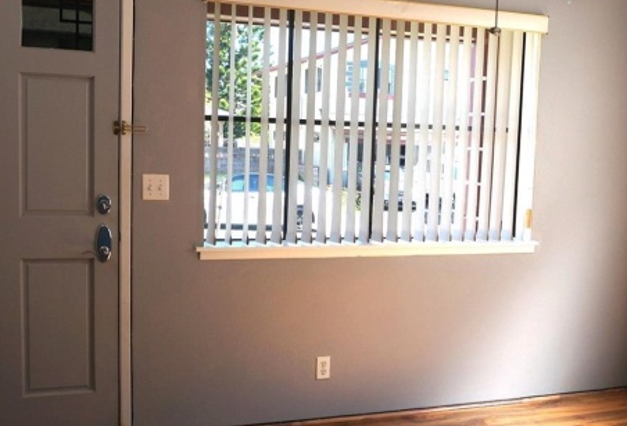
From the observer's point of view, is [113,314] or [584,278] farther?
[584,278]

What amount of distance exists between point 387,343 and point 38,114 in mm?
2040

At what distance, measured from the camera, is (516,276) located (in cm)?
409

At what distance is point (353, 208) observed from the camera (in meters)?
3.76

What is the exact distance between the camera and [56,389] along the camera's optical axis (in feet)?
11.3

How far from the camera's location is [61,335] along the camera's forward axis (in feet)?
11.2

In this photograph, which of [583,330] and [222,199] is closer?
[222,199]

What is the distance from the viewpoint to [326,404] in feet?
12.5

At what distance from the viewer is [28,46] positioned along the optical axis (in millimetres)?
3267

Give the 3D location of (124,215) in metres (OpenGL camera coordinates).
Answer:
(-0.87, -0.01, -3.44)

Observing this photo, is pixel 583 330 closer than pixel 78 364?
No

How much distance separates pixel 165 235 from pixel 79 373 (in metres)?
0.75

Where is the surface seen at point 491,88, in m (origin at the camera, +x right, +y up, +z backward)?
(0.97, 0.68, -3.93)

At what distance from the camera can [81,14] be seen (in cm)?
334

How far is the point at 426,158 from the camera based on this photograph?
3.85 meters

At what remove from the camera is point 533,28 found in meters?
3.93

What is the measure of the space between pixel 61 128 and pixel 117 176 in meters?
0.32

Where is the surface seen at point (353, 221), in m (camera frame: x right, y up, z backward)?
(0.21, -0.04, -3.77)

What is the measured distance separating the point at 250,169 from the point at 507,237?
5.01 feet

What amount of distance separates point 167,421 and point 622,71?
3166 mm

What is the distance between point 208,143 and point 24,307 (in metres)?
1.10
